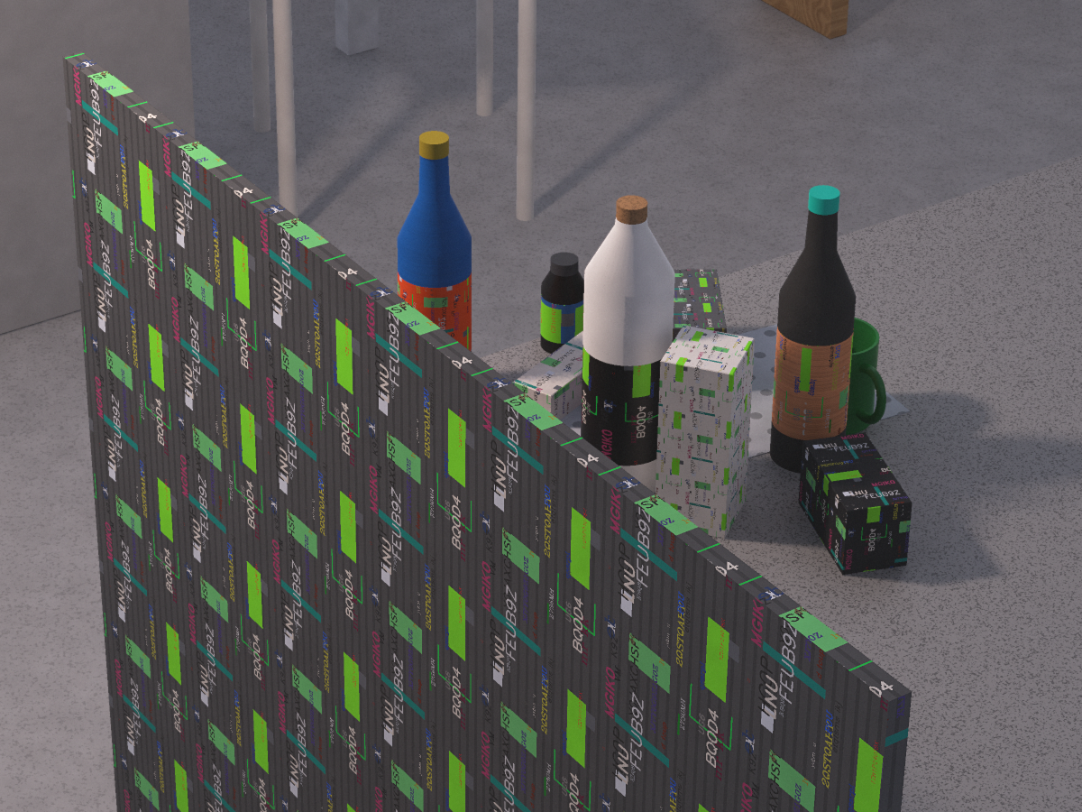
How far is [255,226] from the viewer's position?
271.5 centimetres

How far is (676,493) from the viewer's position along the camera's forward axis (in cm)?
311.3

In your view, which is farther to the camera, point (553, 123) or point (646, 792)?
point (553, 123)

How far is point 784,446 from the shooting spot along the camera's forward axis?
321.6 centimetres

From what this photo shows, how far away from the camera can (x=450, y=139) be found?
5346 mm

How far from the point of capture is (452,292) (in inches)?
127.68

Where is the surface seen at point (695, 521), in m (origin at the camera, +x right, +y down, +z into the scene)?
(0.151, 0.113, 3.122)

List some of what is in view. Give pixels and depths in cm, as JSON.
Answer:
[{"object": "box", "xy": [855, 503], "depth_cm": 304.3}]

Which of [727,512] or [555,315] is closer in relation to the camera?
[727,512]

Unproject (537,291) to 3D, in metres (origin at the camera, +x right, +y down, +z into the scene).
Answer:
(-0.005, -0.176, 4.909)

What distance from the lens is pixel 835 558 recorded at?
308.4cm

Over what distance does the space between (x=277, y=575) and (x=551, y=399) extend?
0.48 meters

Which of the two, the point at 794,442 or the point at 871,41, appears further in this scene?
the point at 871,41

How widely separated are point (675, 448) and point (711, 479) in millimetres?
46

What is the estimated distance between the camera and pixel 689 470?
309.4cm

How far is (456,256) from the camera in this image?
322.5cm

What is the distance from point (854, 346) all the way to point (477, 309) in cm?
160.7

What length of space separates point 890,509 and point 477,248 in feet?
6.75
